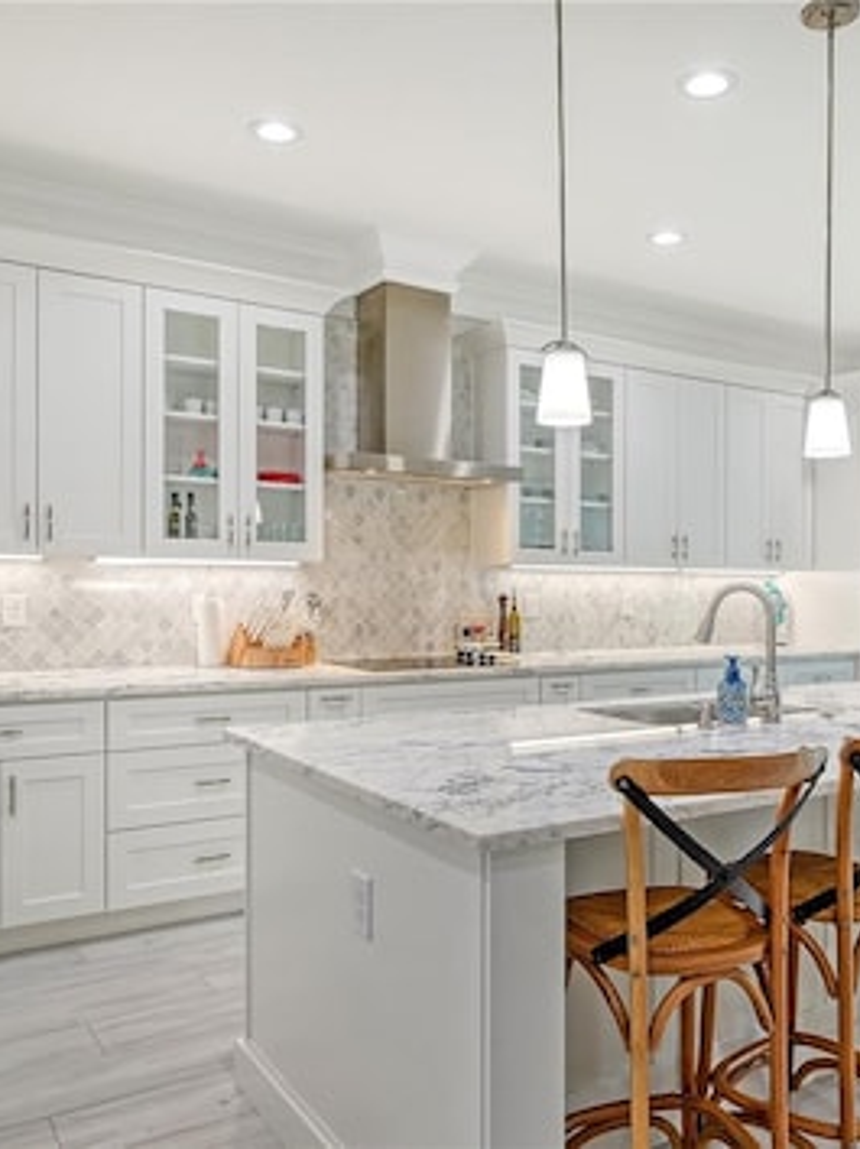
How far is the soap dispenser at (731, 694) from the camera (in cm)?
293.2
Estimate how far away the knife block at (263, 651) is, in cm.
446.1
